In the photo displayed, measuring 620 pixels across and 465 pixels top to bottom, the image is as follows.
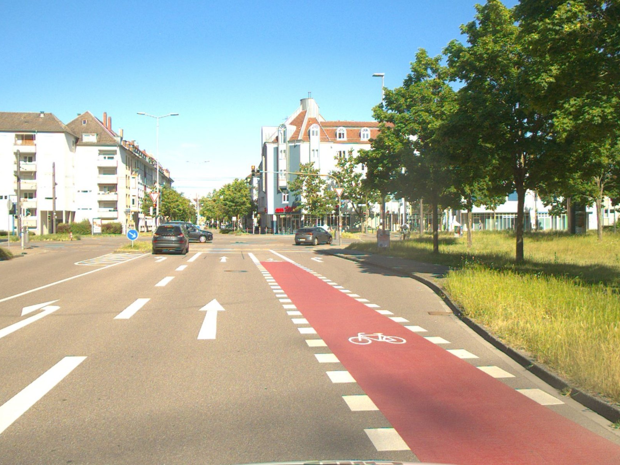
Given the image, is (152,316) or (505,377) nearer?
(505,377)

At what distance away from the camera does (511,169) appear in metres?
21.2

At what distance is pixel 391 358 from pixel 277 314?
452cm

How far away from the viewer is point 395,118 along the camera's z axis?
2856 cm

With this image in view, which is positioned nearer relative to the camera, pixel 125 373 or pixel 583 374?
pixel 583 374

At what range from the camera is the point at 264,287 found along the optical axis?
55.3 feet

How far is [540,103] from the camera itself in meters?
14.5

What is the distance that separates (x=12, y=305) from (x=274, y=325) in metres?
5.86

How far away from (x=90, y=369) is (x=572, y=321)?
5988mm

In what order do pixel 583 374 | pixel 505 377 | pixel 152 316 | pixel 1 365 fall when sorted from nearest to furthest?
1. pixel 583 374
2. pixel 505 377
3. pixel 1 365
4. pixel 152 316

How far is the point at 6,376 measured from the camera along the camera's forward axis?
6694 mm

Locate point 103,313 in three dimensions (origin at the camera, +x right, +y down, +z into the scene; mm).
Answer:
(-3804, 1428, 11609)

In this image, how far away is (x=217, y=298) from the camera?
14.3 m

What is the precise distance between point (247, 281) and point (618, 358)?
13676mm

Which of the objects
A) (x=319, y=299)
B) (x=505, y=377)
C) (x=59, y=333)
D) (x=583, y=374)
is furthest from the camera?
(x=319, y=299)

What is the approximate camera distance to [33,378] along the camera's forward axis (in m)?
6.61

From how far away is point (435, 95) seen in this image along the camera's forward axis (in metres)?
30.8

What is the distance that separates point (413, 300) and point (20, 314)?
8.02m

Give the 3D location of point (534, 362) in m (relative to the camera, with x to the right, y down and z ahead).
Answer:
(2.55, 1.41, 7.09)

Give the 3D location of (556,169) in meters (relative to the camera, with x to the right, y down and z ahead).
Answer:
(8.70, -2.11, 21.95)

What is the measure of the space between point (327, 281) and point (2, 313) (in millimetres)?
9380

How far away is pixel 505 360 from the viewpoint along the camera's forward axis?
7525 millimetres

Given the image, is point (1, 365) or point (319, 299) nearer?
point (1, 365)
